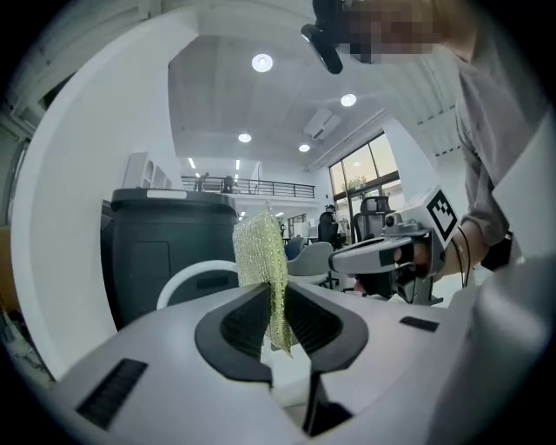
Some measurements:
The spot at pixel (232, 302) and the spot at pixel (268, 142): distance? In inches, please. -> 247.4 in
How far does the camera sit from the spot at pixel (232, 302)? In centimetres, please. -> 6.7 cm
